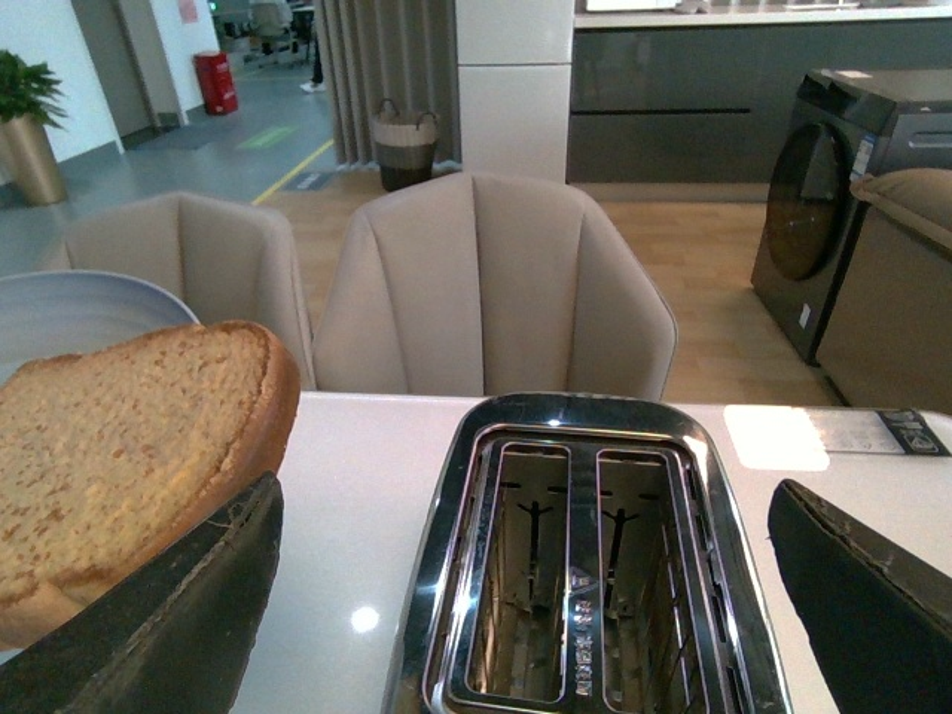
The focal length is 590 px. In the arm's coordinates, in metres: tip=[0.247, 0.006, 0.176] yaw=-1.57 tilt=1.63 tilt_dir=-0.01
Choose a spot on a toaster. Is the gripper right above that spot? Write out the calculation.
Toaster: at (580, 565)
Where the gripper would land: below the picture
Gap right in the picture ≈ 0.035 m
Gap up in the picture ≈ 0.116 m
Picture right, in the arm's axes = (cos(yaw), sin(yaw)) = (cos(-1.57), sin(-1.57)) = (0.001, -1.000)
Picture up, in the arm's axes = (-sin(yaw), cos(yaw)) = (1.000, 0.001)
Move = gap right · picture right + gap up · picture up = 0.035 · (0.001, -1.000) + 0.116 · (1.000, 0.001) = (0.116, -0.035) m
New position = tip + move = (0.247, 0.006) + (0.116, -0.035) = (0.363, -0.029) m
Distance to move = √(0.116² + (-0.035)²) = 0.121 m
Lined up (within 0.02 m)? 0.121 ≥ 0.02, so no
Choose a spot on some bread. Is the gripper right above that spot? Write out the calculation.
Bread: at (127, 446)
Where the gripper would land: below the picture
Gap right in the picture ≈ -0.122 m
Gap up in the picture ≈ 0.079 m
Picture right, in the arm's axes = (cos(yaw), sin(yaw)) = (cos(-1.57), sin(-1.57)) = (0.001, -1.000)
Picture up, in the arm's axes = (-sin(yaw), cos(yaw)) = (1.000, 0.001)
Move = gap right · picture right + gap up · picture up = -0.122 · (0.001, -1.000) + 0.079 · (1.000, 0.001) = (0.079, 0.122) m
New position = tip + move = (0.247, 0.006) + (0.079, 0.122) = (0.326, 0.128) m
Distance to move = √(0.079² + 0.122²) = 0.145 m
Lined up (within 0.02 m)? 0.145 ≥ 0.02, so no
